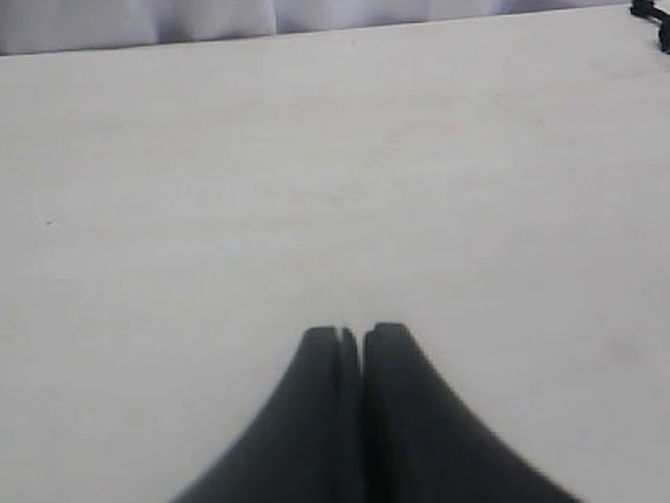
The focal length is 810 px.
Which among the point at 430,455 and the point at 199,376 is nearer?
the point at 430,455

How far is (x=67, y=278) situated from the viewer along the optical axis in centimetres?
41.9

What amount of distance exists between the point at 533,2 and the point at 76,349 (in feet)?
1.572

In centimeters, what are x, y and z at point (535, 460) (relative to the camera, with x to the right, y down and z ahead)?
(7.8, 8.1, 32.3)

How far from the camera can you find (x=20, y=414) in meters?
0.351

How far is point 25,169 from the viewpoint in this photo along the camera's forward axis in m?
0.502

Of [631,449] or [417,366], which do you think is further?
[631,449]

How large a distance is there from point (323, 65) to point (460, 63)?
0.103 m

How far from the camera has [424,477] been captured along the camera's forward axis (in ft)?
0.250

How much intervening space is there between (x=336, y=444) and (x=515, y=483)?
1.9 centimetres

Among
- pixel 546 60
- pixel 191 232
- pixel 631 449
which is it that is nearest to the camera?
pixel 631 449

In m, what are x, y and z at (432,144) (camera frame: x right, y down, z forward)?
(0.062, -0.068, 0.511)

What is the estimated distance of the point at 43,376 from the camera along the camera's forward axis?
368 millimetres

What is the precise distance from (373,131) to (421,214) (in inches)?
3.81

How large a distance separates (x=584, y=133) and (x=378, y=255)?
18.2 centimetres

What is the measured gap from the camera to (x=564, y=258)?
1.372 feet

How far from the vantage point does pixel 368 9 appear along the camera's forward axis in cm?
65.2

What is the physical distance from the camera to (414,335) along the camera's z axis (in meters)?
0.379

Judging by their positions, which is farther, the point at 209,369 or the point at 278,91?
the point at 278,91

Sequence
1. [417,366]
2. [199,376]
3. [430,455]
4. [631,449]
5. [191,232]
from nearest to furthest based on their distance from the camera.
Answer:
[430,455] < [417,366] < [631,449] < [199,376] < [191,232]

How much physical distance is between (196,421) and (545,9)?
491 millimetres

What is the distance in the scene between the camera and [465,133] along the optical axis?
0.521m

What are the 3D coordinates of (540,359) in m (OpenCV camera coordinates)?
(0.091, 0.048, 0.364)
